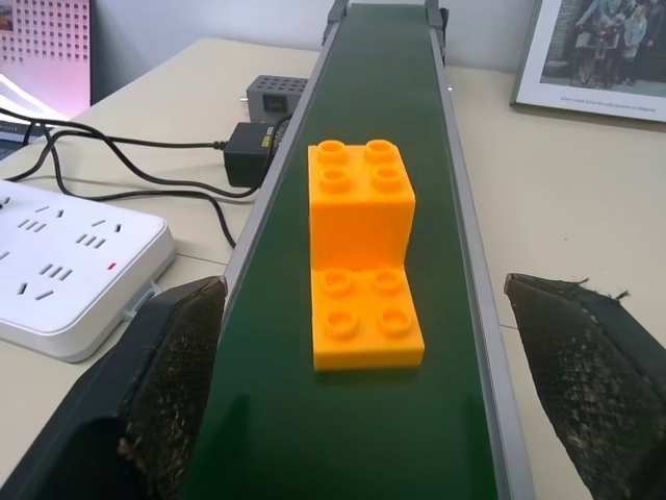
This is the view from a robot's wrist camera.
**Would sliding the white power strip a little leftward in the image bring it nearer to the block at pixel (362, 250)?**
no

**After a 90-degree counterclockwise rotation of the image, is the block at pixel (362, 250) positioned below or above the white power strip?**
above

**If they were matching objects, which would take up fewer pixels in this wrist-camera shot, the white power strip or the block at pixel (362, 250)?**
the white power strip

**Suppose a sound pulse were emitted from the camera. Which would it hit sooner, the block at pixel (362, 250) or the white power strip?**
the block

